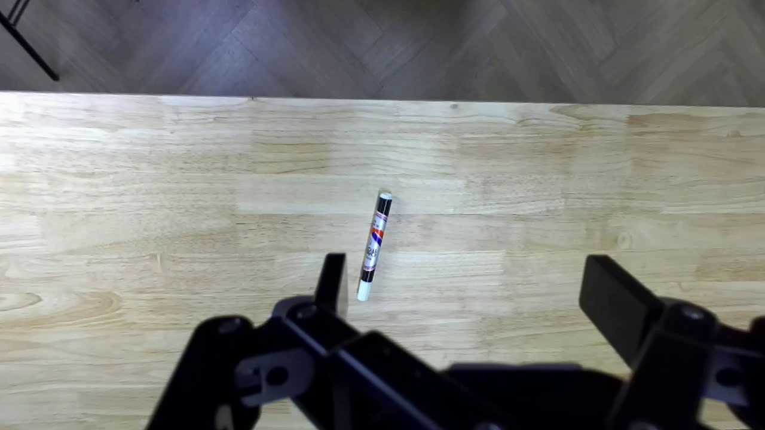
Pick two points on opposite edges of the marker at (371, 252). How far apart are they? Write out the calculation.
True span ≈ 14.8 cm
Edges: (360, 300), (386, 192)
Span in pixels = √((386 - 360)² + (300 - 192)²) = 111 px
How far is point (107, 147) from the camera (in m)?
0.498
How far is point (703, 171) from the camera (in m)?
0.568
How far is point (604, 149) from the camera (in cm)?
54.7
